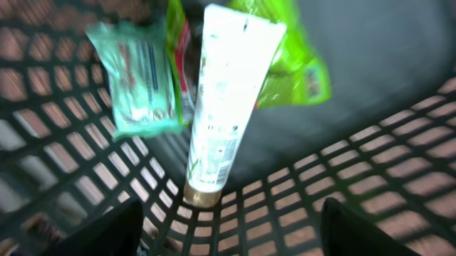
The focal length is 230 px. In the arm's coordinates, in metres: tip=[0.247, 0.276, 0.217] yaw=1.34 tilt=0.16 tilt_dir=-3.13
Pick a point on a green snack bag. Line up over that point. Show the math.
Green snack bag: at (296, 84)
Going straight down, the gripper lands at: (233, 119)
Error right in the image ≈ 0.066 m
Error up in the image ≈ 0.033 m
Image right, in the arm's axes = (cos(yaw), sin(yaw)) = (cos(1.34), sin(1.34)) = (0.229, 0.973)
Image up, in the arm's axes = (-sin(yaw), cos(yaw)) = (-0.973, 0.229)
Move = error right · image right + error up · image up = 0.066 · (0.229, 0.973) + 0.033 · (-0.973, 0.229) = (-0.017, 0.072) m
New position = tip + move = (0.247, 0.276) + (-0.017, 0.072) = (0.230, 0.348) m
Length of the move = √((-0.017)² + 0.072²) = 0.074 m
Lined up before moving (within 0.02 m)? 0.074 ≥ 0.02, so no
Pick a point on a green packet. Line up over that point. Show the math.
Green packet: at (129, 45)
Going straight down, the gripper lands at: (233, 119)
Error right in the image ≈ -0.106 m
Error up in the image ≈ 0.071 m
Image right, in the arm's axes = (cos(yaw), sin(yaw)) = (cos(1.34), sin(1.34)) = (0.229, 0.973)
Image up, in the arm's axes = (-sin(yaw), cos(yaw)) = (-0.973, 0.229)
Move = error right · image right + error up · image up = -0.106 · (0.229, 0.973) + 0.071 · (-0.973, 0.229) = (-0.093, -0.087) m
New position = tip + move = (0.247, 0.276) + (-0.093, -0.087) = (0.154, 0.189) m
Length of the move = √((-0.093)² + (-0.087)²) = 0.127 m
Lined up before moving (within 0.02 m)? 0.127 ≥ 0.02, so no
